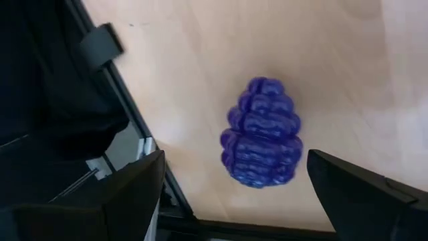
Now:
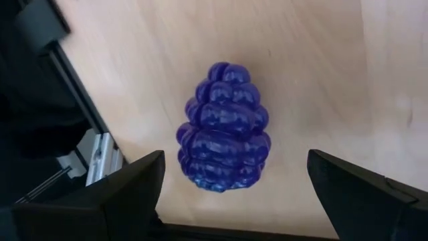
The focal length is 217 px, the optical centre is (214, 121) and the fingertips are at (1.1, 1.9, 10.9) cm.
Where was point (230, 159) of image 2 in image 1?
[269, 160]
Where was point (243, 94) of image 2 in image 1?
[280, 104]
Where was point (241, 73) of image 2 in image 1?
[277, 87]
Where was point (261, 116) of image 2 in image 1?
[294, 122]
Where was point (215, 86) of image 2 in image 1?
[256, 98]
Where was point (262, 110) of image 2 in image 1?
[295, 117]
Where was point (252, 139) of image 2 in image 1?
[288, 142]
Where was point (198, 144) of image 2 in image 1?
[242, 147]
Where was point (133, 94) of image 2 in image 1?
[175, 103]
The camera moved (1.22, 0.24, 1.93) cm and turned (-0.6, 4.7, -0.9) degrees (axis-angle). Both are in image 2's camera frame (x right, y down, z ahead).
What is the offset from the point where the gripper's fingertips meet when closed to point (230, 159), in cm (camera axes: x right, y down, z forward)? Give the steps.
In image 1: (269, 160)
Lens distortion: small
Without the rotation = (269, 160) rotated by (0.6, -4.7, 0.9) degrees = (250, 158)
Disparity in x = 250 - 230 = 20 px
Pixels from centre = 250 - 214 = 36 px
Depth = (focal length * move right - pixels from centre * move ahead) / disparity = (217 * 1.22 - 36 * 1.93) / 20 = (264.74 - 69.48) / 20 = 195.26 / 20 = 9.8 cm
Right of the camera = (x - centre x) * depth / focal length = (230 - 214) * 9.8 / 217 = 0.7 cm
Down from the camera = (y - centre y) * depth / focal length = (159 - 121) * 9.8 / 217 = 1.7 cm
Offset = (right, down, depth) - fingertips = (0.7, 1.7, 9.8) - (1.1, 1.9, 10.9) = (-0.4, -0.2, -1.1) cm
Between the fingers? yes
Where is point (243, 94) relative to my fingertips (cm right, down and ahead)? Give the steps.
In image 1: (280, 104)
Lens distortion: small
Without the rotation = (280, 104) rotated by (0.6, -4.7, 0.9) degrees = (261, 103)
Disparity in x = 261 - 243 = 18 px
Pixels from centre = 261 - 214 = 47 px
Depth = (focal length * move right - pixels from centre * move ahead) / disparity = (217 * 1.22 - 47 * 1.93) / 18 = (264.74 - 90.71) / 18 = 174.03 / 18 = 9.7 cm
Right of the camera = (x - centre x) * depth / focal length = (243 - 214) * 9.7 / 217 = 1.3 cm
Down from the camera = (y - centre y) * depth / focal length = (94 - 121) * 9.7 / 217 = -1.2 cm
Offset = (right, down, depth) - fingertips = (1.3, -1.2, 9.7) - (1.1, 1.9, 10.9) = (0.2, -3.1, -1.2) cm
Between the fingers? no
